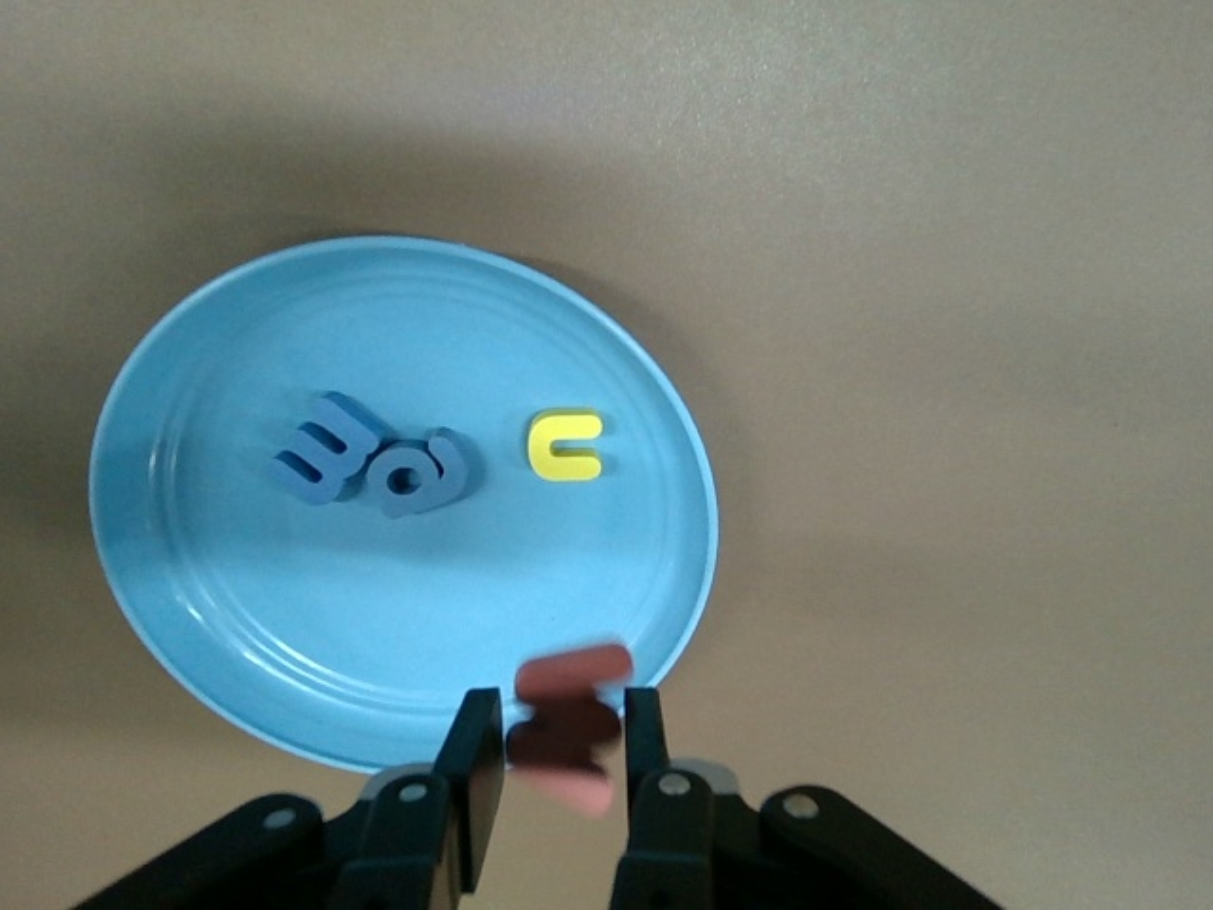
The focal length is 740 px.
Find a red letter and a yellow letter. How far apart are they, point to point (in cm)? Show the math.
Red letter: at (563, 730), depth ≈ 14.6 cm
Yellow letter: at (539, 448), depth ≈ 24.0 cm
Offset across the image ≈ 5.9 cm
Depth offset = 24.0 - 14.6 = 9.4 cm
Straight-line distance = sqrt(offset across the image^2 + depth offset^2) = sqrt(5.9^2 + 9.4^2) = 11.1 cm
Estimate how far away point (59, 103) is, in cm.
20.3
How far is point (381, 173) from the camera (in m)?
0.215
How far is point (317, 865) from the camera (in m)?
0.106
